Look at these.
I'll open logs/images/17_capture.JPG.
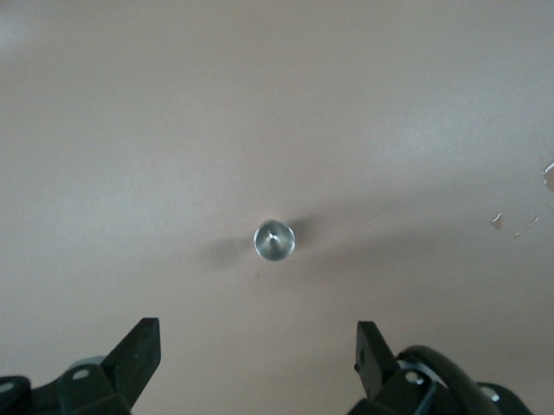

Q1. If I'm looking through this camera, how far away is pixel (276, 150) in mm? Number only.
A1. 512

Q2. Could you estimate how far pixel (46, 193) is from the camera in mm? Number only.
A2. 489

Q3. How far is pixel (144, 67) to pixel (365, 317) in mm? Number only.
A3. 510

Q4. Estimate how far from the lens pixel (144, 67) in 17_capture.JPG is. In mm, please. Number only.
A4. 496

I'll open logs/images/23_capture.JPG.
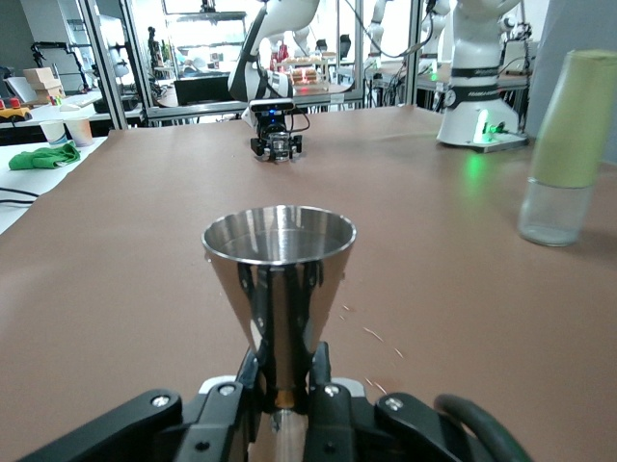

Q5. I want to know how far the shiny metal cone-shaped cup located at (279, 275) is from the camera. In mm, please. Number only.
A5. 102

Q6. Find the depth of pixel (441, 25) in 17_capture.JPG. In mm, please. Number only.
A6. 527

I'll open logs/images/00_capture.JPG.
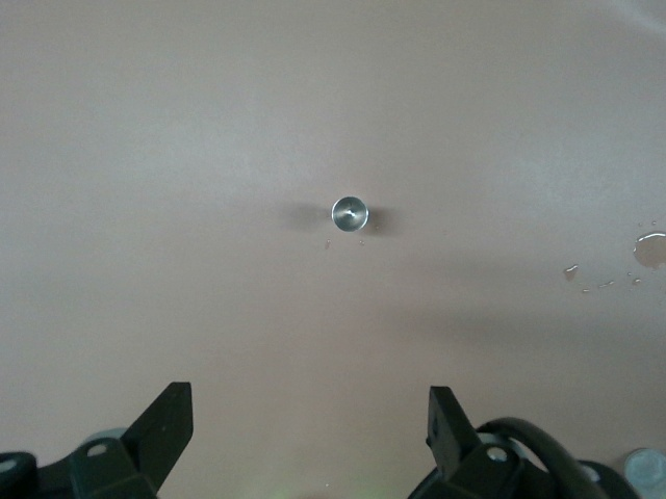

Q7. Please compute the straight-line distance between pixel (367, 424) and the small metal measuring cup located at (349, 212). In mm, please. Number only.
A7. 368

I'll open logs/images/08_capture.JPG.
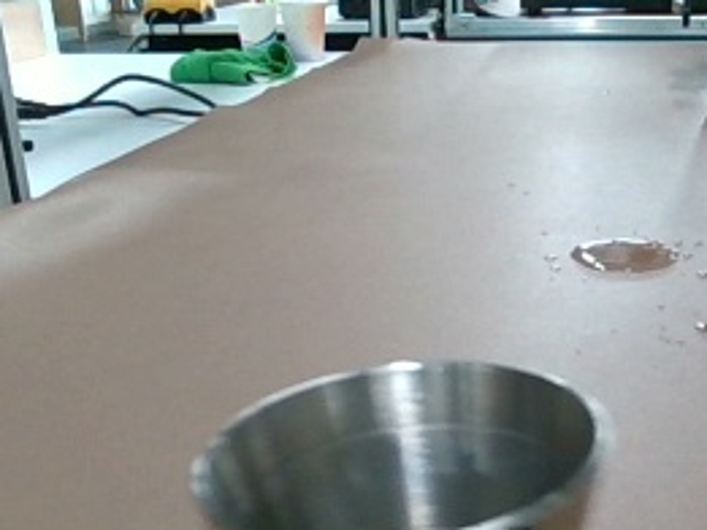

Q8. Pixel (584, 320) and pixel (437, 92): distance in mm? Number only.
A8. 789

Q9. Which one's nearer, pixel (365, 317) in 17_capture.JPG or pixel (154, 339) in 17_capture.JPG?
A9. pixel (154, 339) in 17_capture.JPG

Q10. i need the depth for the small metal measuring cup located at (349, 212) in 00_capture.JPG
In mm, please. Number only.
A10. 650

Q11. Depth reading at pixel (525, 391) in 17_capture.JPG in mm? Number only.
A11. 549

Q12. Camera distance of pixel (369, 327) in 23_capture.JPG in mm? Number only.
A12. 376

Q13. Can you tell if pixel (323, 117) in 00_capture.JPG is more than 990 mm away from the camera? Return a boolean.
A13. False

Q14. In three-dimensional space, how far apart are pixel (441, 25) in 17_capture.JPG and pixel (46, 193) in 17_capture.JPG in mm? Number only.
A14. 659

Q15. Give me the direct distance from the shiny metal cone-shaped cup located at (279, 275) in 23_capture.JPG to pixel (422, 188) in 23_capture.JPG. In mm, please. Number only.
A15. 663

